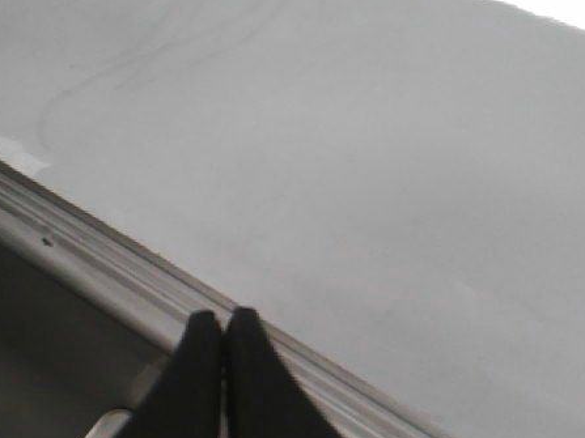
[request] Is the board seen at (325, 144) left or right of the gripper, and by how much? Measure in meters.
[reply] right 0.026m
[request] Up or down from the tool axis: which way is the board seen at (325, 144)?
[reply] up
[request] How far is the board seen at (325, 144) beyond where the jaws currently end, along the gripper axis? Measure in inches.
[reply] 2.4in
